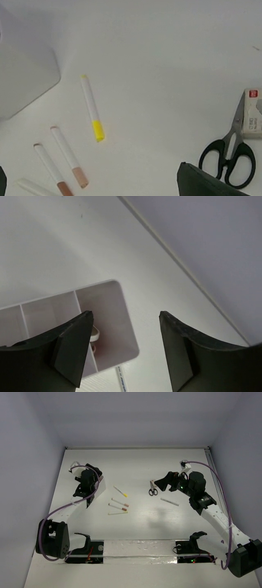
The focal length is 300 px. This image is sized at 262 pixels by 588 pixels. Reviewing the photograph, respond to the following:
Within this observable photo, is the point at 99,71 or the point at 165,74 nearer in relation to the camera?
the point at 165,74

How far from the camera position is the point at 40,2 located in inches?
25.97

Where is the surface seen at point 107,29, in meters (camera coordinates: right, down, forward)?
(-0.039, -0.112, 0.518)

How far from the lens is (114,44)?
49.7 cm

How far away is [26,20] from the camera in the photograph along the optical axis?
65.8 cm

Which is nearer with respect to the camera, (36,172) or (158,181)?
(158,181)

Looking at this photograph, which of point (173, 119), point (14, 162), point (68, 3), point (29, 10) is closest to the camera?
point (173, 119)

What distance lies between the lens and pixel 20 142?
51.1 centimetres

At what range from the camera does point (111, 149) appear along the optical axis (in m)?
0.415

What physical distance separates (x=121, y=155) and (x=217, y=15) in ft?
0.741

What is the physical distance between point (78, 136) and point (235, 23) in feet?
0.863

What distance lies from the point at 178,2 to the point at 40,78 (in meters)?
0.248

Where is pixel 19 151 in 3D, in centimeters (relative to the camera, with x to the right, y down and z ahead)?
(-19.4, 9.2, 50.2)

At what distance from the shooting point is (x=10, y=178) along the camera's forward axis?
48.5 cm

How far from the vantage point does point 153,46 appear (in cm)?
45.6

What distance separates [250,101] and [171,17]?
0.610ft

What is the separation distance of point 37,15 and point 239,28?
16.56 inches

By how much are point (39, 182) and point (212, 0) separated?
36.7 centimetres

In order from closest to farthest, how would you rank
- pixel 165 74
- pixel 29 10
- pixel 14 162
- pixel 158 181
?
pixel 158 181 < pixel 165 74 < pixel 14 162 < pixel 29 10

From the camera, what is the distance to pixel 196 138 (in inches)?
14.41

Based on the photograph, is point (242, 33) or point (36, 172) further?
point (36, 172)

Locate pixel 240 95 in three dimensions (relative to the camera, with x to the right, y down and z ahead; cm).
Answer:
(12.6, -0.2, 36.3)

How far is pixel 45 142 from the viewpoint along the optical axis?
1.578ft
